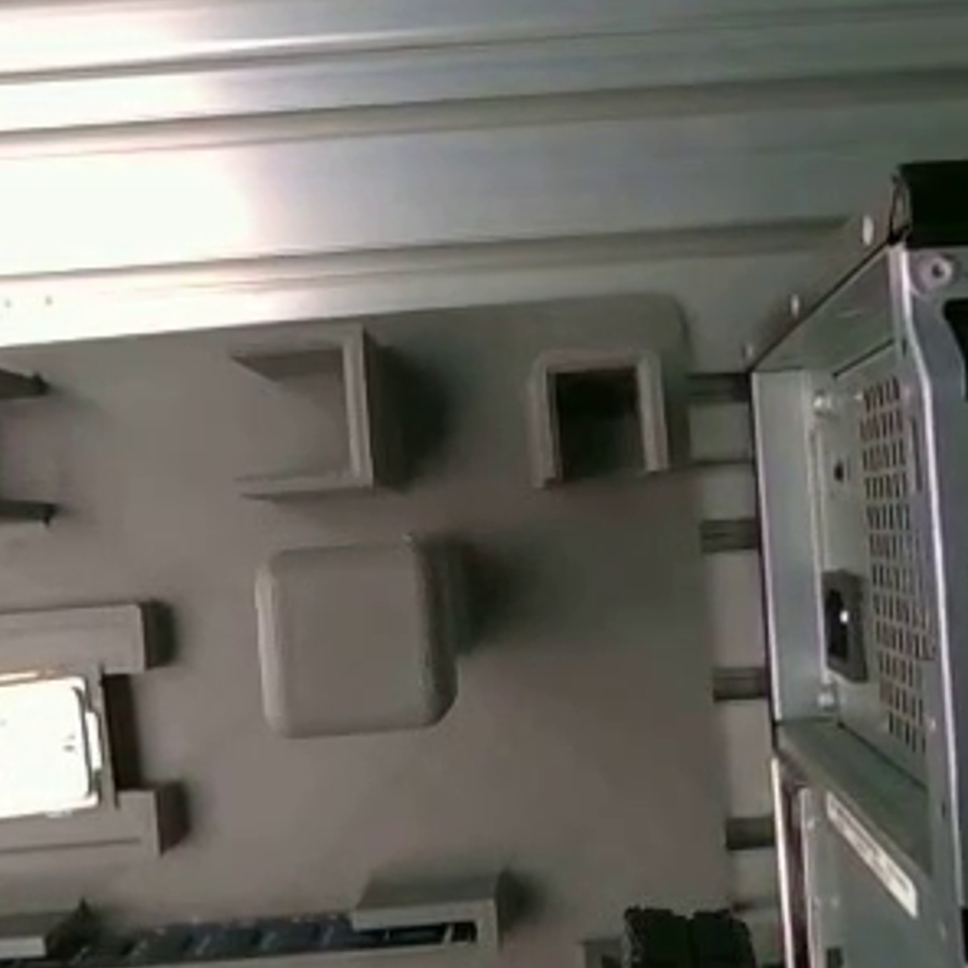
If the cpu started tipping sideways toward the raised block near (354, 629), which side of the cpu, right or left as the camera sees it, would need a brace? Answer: Right
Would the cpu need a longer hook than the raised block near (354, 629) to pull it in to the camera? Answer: Yes
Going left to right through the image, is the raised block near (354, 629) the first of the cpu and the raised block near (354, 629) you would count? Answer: No
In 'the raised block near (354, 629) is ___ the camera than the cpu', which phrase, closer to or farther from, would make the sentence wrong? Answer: Farther from
